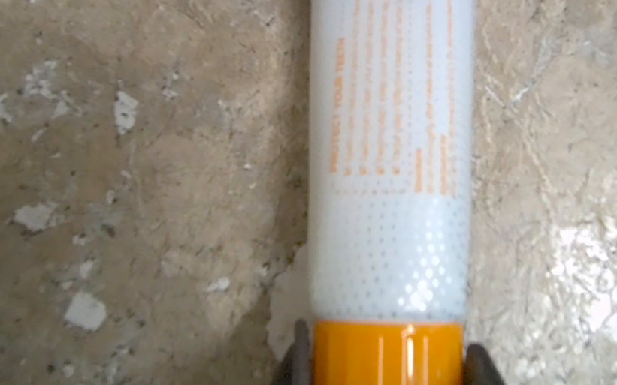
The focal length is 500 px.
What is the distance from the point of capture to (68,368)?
118 millimetres

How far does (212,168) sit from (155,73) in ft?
0.083

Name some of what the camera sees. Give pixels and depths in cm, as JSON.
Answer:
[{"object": "toothpaste tube", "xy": [390, 84], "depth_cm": 9.5}]

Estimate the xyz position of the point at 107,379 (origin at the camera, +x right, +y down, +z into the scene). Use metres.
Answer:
(-0.039, 0.033, 0.117)

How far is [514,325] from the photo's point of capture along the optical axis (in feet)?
0.370

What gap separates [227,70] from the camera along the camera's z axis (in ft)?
0.399

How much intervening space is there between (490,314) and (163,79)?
90mm

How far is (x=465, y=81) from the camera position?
9.9 centimetres

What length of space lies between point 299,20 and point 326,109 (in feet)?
0.105

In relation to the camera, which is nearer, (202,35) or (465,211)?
(465,211)

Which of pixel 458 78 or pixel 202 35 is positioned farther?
pixel 202 35

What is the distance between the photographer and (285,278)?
11.7cm

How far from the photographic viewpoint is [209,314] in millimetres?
117

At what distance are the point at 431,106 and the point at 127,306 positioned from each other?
74mm

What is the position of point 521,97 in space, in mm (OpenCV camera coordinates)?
(53, -22, 117)

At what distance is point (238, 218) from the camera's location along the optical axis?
11.9 cm

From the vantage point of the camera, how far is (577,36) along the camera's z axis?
0.385 feet
